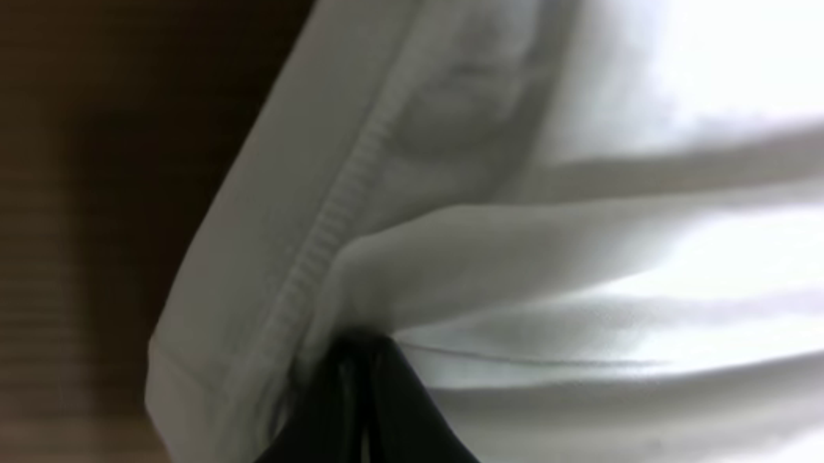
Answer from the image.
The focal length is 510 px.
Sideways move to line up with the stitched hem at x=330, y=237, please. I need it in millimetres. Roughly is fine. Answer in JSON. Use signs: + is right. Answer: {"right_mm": -5}
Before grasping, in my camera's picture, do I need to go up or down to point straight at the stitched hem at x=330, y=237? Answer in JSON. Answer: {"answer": "up"}
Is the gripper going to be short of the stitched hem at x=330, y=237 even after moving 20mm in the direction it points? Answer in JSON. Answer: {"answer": false}
